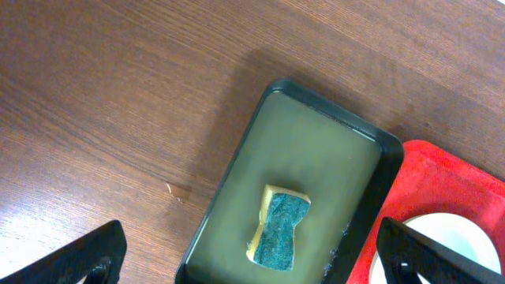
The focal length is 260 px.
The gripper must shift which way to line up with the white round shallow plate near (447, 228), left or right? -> right
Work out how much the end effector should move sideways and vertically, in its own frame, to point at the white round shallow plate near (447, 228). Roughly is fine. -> right 0.27 m, then down 0.19 m
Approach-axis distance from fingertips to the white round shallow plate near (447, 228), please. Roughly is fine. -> around 0.20 m
